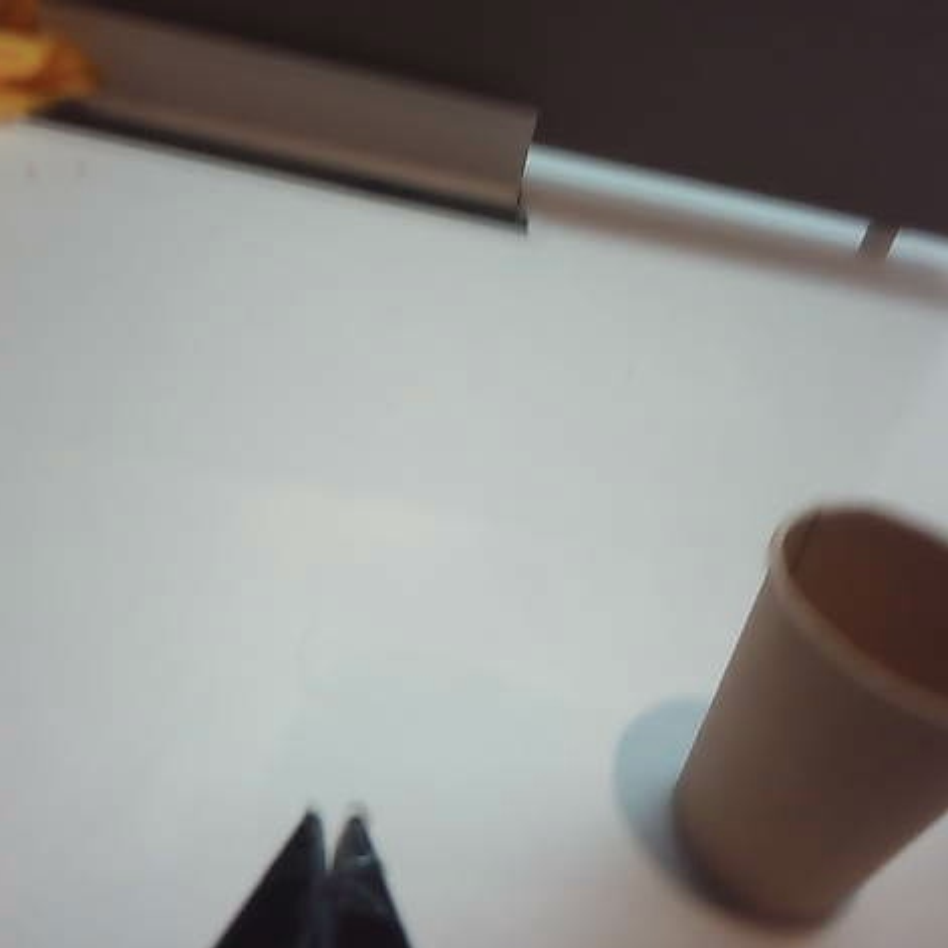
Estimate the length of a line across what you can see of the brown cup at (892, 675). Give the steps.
Real size ≈ 11.4 cm
Endpoints: (794, 926), (946, 540)
Apparent size = sqrt((946 - 794)^2 + (926 - 540)^2) = 415 px
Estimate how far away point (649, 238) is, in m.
0.688
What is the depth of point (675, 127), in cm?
71.9
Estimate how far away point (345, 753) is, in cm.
26.5
